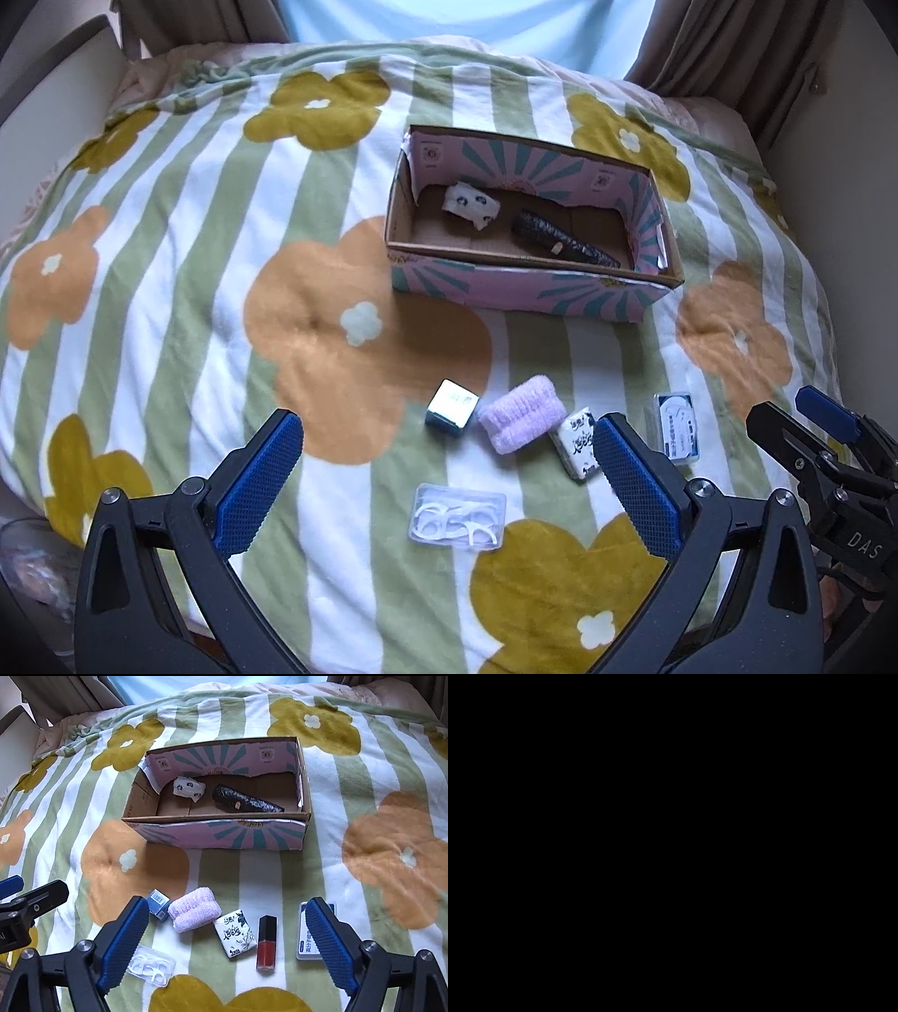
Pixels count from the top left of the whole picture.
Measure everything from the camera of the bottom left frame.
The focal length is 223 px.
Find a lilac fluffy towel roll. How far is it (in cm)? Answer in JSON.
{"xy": [193, 912], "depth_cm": 30.7}
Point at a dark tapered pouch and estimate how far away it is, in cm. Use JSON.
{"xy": [246, 803], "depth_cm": 39.3}
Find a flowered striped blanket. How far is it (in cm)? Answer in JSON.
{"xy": [387, 773], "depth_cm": 36.4}
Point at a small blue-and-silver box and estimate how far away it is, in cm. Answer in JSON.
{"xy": [159, 904], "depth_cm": 33.4}
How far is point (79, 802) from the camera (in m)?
0.522
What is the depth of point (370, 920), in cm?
26.9
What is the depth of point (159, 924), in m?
0.340
